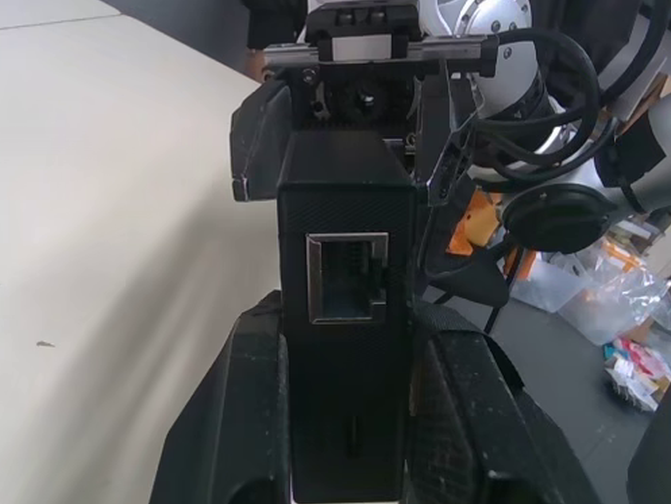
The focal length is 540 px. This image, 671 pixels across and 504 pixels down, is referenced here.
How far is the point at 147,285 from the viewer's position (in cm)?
26.0

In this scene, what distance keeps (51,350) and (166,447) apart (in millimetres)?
171

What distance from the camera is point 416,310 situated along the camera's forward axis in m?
0.09

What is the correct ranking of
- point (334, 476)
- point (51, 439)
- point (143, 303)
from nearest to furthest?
1. point (334, 476)
2. point (51, 439)
3. point (143, 303)

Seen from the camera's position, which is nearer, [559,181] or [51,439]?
[51,439]

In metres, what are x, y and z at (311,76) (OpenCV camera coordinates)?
(-0.008, -0.059, 0.180)

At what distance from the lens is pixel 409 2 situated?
0.19 meters

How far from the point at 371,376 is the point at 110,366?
164mm

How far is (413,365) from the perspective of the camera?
84mm

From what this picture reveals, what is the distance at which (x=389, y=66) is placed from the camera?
17.0cm

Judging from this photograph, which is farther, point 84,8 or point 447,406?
point 84,8

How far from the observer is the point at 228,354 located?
7.4cm

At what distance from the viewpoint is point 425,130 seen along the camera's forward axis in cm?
14.6

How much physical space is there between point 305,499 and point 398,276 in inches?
1.72

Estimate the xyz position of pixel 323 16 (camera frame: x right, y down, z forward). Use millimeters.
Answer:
(-4, -80, 182)

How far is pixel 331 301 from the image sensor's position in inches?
3.21

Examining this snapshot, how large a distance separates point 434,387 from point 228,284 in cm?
22.9

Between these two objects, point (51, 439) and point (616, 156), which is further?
point (616, 156)

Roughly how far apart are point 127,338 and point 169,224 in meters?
0.10

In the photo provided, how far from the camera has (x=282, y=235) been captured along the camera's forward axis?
80 mm

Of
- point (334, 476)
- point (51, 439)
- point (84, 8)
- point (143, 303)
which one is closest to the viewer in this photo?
point (334, 476)

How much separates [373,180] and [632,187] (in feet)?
1.03

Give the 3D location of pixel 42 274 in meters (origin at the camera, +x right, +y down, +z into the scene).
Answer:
(-0.133, 0.010, 0.232)
